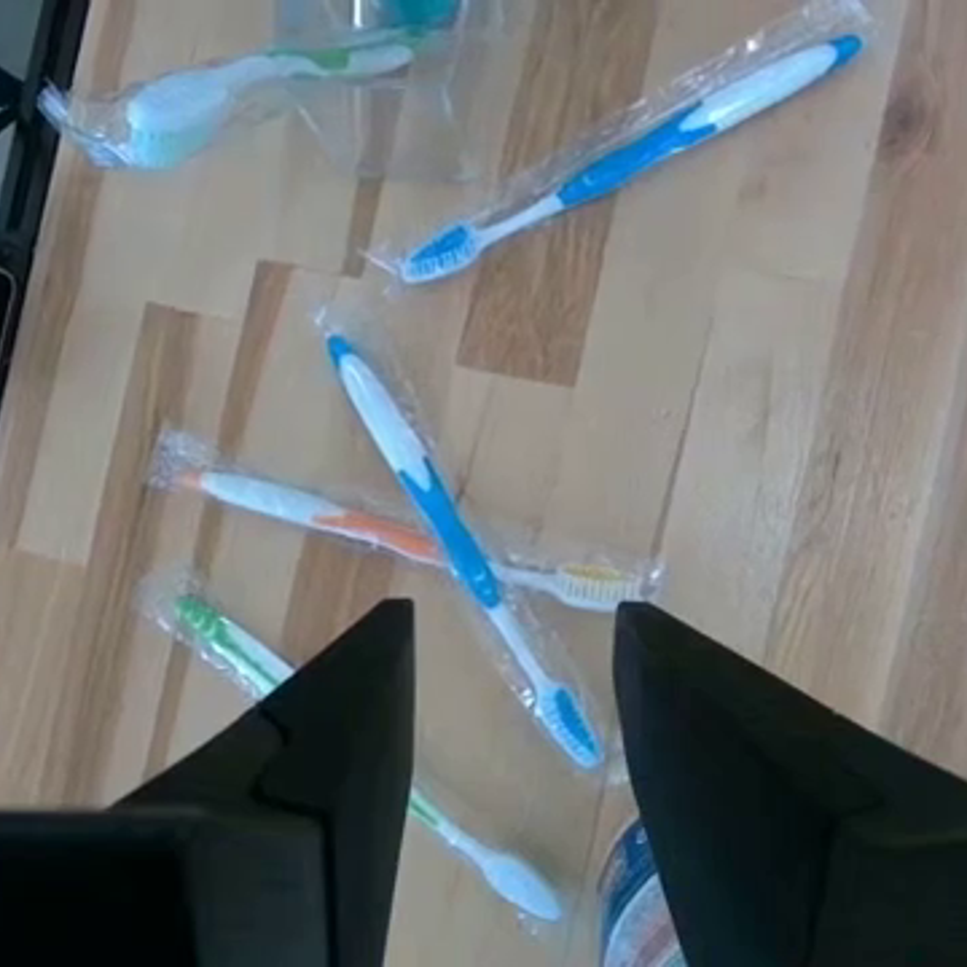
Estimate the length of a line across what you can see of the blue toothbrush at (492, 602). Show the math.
Actual size ≈ 19.2 cm
Opposite edges: (330, 336), (592, 767)
Apparent size = √((592 − 330)² + (767 − 336)²) = 504 px
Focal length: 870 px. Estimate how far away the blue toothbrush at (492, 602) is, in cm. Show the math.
Distance = focal length × actual size / apparent size = 870 × 19.2 / 504 = 33.1 cm
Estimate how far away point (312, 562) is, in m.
0.34
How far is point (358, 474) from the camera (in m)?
0.34
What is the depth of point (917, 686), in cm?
30.7
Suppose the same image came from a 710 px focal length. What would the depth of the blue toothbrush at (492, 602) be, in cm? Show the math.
Distance = focal length × actual size / apparent size = 710 × 19.2 / 504 = 27.0 cm
